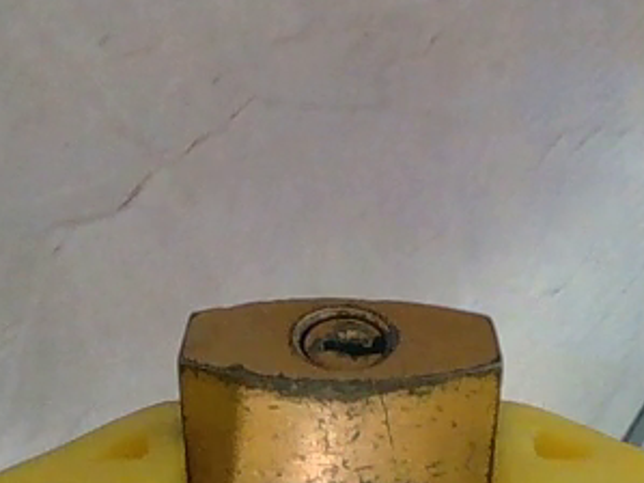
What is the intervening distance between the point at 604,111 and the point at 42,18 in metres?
0.325

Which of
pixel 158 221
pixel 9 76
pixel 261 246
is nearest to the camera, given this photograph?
pixel 9 76

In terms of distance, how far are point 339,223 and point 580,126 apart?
193mm

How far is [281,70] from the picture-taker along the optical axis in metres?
0.229

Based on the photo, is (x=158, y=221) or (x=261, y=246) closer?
(x=158, y=221)

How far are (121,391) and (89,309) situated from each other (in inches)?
0.86

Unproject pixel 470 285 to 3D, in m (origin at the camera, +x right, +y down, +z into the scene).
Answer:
(0.056, 0.016, 0.323)

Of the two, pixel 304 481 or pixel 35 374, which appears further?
pixel 35 374

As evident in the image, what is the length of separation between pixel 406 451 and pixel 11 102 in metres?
0.122

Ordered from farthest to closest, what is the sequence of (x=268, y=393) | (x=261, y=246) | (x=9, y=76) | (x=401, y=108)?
(x=401, y=108) → (x=261, y=246) → (x=9, y=76) → (x=268, y=393)

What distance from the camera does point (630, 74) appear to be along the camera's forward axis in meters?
0.452

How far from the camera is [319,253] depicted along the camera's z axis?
250 millimetres

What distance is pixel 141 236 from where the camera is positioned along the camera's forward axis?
197mm

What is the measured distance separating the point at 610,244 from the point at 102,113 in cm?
32.7

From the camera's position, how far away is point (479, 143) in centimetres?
32.1

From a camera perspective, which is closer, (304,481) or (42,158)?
(304,481)

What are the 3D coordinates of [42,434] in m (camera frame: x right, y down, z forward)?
(-0.058, 0.039, 0.181)

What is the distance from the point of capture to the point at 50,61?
17.3 cm

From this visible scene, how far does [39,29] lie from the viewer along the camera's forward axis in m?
0.170

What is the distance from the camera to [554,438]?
84 millimetres

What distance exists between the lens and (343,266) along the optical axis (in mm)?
259

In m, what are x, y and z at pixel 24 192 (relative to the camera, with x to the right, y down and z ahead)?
(-0.060, -0.010, 0.172)

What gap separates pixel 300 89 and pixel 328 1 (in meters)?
0.029
